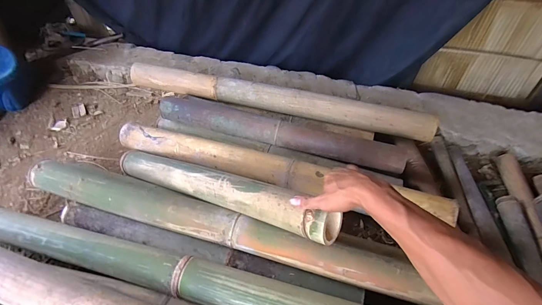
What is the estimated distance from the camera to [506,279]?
0.266m

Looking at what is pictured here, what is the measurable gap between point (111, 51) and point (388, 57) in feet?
3.727

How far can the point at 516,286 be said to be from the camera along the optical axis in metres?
0.260

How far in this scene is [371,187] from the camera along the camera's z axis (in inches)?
14.55

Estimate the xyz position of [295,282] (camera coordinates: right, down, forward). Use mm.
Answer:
(48, 253, 550)

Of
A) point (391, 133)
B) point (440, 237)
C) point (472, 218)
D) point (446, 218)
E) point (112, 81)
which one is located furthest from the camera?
point (112, 81)

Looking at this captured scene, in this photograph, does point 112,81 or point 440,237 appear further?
point 112,81

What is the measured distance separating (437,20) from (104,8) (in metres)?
1.282

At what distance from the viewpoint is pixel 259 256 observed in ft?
1.853

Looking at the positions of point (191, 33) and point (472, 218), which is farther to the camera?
point (191, 33)

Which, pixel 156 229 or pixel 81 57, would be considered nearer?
pixel 156 229

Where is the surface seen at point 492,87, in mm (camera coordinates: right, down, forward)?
(1018, -299, 1301)

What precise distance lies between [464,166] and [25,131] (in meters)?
1.379

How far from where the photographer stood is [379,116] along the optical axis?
2.552ft

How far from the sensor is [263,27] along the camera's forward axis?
117.4 centimetres

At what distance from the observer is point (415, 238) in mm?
321

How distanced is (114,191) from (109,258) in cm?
13.9

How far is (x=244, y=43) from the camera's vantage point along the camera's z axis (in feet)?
4.111

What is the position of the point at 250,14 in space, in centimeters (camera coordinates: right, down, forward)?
(-8.1, -54.8, 113.0)

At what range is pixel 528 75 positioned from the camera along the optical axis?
121.7cm

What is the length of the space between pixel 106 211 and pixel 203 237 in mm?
254

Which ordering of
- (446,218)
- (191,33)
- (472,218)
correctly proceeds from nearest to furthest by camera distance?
(446,218)
(472,218)
(191,33)

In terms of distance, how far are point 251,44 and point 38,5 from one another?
934 millimetres
